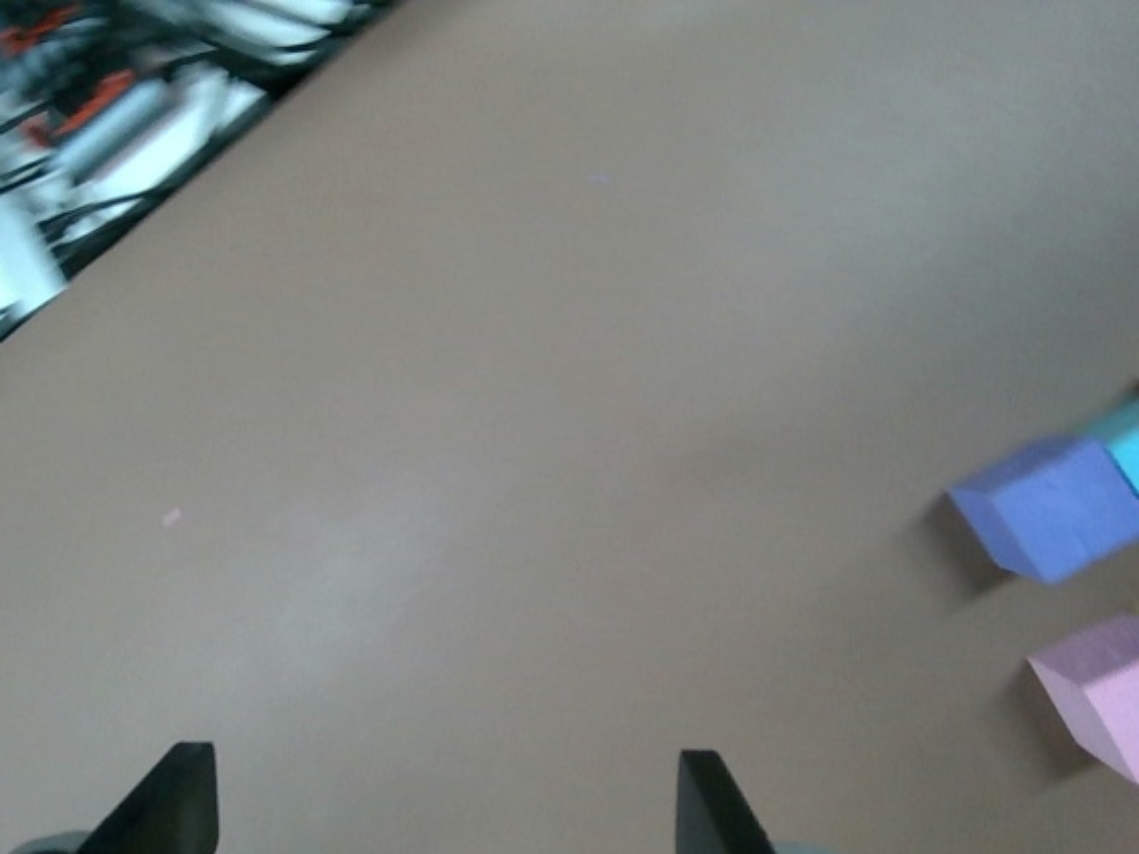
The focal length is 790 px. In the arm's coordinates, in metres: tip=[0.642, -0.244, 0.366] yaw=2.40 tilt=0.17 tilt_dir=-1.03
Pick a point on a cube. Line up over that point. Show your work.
Cube: pixel (1109, 434)
Going straight down, the gripper lands at: (573, 563)
Offset right in the image ~ 0.296 m
Offset up in the image ~ 0.077 m
Image right, in the arm's axes = (cos(yaw), sin(yaw)) = (cos(2.40), sin(2.40)) = (-0.737, 0.675)
Image up, in the arm's axes = (-sin(yaw), cos(yaw)) = (-0.675, -0.737)
Move = offset right * image right + offset up * image up = 0.296 * (-0.737, 0.675) + 0.077 * (-0.675, -0.737) = (-0.270, 0.143) m
New position = tip + move = (0.642, -0.244) + (-0.270, 0.143) = (0.372, -0.101) m
Distance to move = sqrt((-0.270)**2 + 0.143**2) = 0.306 m
Already lined up (within 0.02 m)? 0.306 >= 0.02, so no
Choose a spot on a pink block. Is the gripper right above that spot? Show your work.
Pink block: pixel (1087, 672)
Going straight down, the gripper lands at: (573, 563)
Offset right in the image ~ 0.295 m
Offset up in the image ~ -0.058 m
Image right, in the arm's axes = (cos(yaw), sin(yaw)) = (cos(2.40), sin(2.40)) = (-0.737, 0.675)
Image up, in the arm's axes = (-sin(yaw), cos(yaw)) = (-0.675, -0.737)
Move = offset right * image right + offset up * image up = 0.295 * (-0.737, 0.675) + (-0.058) * (-0.675, -0.737) = (-0.178, 0.242) m
New position = tip + move = (0.642, -0.244) + (-0.178, 0.242) = (0.464, -0.002) m
Distance to move = sqrt((-0.178)**2 + 0.242**2) = 0.300 m
Lined up (within 0.02 m)? 0.300 >= 0.02, so no
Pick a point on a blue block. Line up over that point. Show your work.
Blue block: pixel (1055, 506)
Going straight down, the gripper lands at: (573, 563)
Offset right in the image ~ 0.268 m
Offset up in the image ~ 0.037 m
Image right, in the arm's axes = (cos(yaw), sin(yaw)) = (cos(2.40), sin(2.40)) = (-0.737, 0.675)
Image up, in the arm's axes = (-sin(yaw), cos(yaw)) = (-0.675, -0.737)
Move = offset right * image right + offset up * image up = 0.268 * (-0.737, 0.675) + 0.037 * (-0.675, -0.737) = (-0.222, 0.154) m
New position = tip + move = (0.642, -0.244) + (-0.222, 0.154) = (0.420, -0.090) m
Distance to move = sqrt((-0.222)**2 + 0.154**2) = 0.270 m
Already lined up (within 0.02 m)? 0.270 >= 0.02, so no
